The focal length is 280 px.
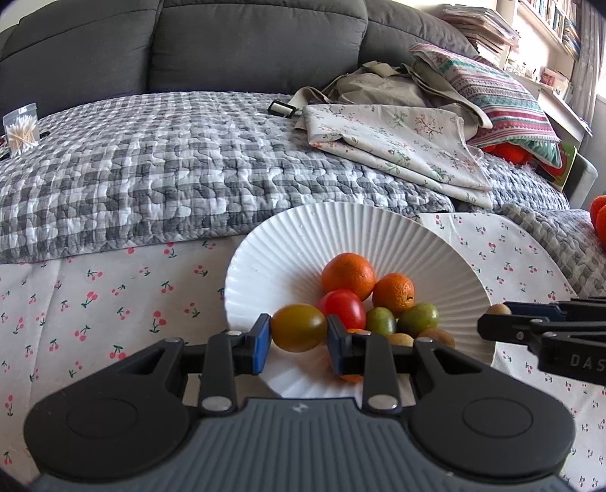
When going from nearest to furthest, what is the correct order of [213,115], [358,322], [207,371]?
1. [207,371]
2. [358,322]
3. [213,115]

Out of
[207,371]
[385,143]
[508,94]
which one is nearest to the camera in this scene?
[207,371]

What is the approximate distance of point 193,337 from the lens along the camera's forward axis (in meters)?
0.193

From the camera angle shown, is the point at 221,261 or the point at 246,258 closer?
the point at 246,258

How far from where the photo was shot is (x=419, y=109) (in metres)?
0.448

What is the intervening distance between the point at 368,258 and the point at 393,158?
0.539 feet

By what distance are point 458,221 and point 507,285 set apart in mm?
108

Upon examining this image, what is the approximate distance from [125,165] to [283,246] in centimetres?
19.6

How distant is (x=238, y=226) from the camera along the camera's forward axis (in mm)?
271

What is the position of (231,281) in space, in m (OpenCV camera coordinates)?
(-0.046, 0.018, 0.191)

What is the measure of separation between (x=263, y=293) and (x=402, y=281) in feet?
0.354

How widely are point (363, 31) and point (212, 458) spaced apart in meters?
0.941

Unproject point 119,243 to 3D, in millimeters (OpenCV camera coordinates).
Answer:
(-175, -11, 235)

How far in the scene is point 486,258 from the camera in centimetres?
30.3

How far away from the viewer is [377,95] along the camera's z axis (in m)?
0.507

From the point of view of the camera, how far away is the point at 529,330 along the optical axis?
118 millimetres

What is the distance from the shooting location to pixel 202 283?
22.9 centimetres

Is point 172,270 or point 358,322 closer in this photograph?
point 358,322

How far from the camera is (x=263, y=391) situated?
17.0 centimetres

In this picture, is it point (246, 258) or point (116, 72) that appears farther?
point (116, 72)

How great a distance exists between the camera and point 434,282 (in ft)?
0.781

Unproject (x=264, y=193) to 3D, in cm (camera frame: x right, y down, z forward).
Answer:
(-3.6, -6.2, 28.4)

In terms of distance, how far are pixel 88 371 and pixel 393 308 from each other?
24.1 centimetres
